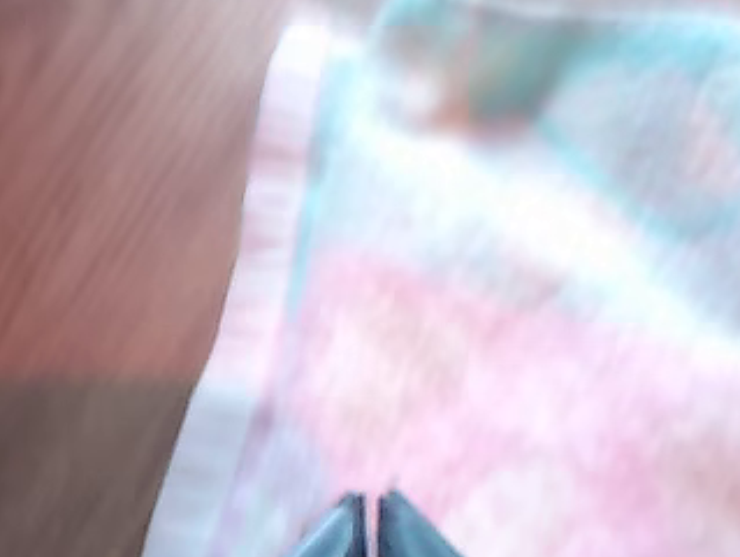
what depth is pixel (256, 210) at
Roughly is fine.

25 centimeters

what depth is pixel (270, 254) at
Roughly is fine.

25 centimeters

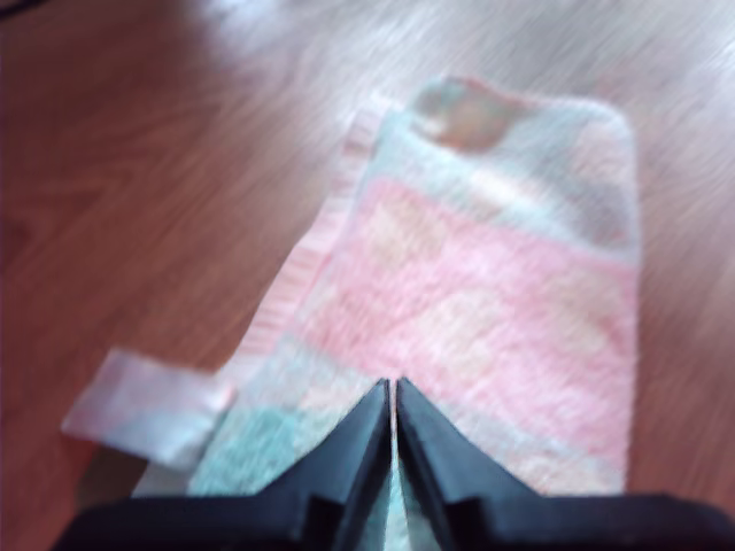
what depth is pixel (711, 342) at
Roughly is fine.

21 centimeters

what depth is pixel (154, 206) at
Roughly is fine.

22 centimeters

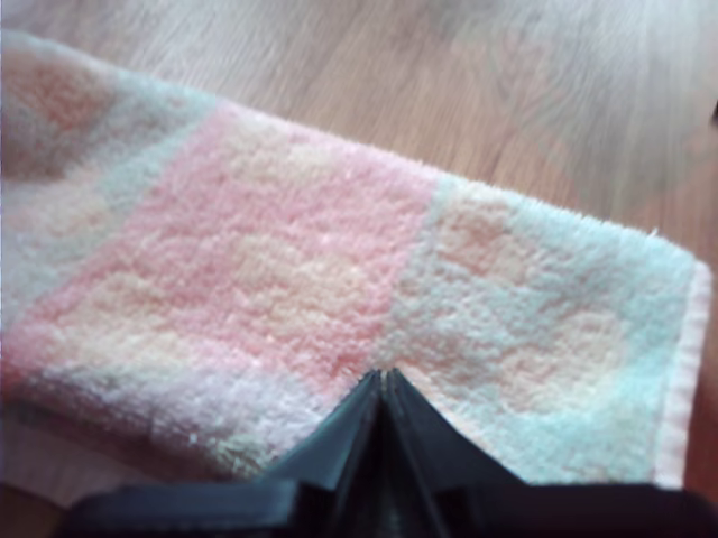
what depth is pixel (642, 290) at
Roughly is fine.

15 centimeters

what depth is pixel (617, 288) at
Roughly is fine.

15 centimeters

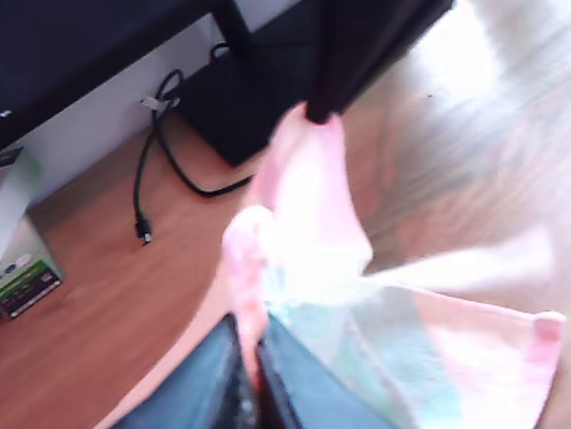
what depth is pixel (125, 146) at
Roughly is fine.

64 centimeters

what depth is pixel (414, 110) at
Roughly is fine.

50 centimeters

